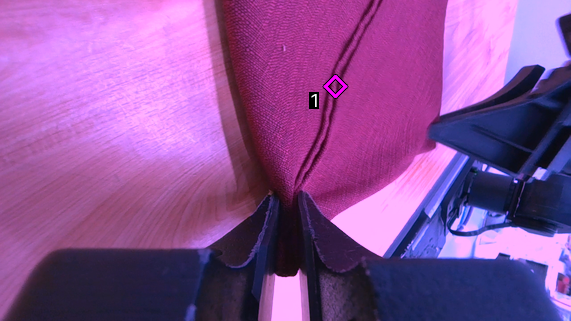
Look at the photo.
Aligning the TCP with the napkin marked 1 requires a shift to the right.
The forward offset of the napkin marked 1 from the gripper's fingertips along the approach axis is 2.5 inches.
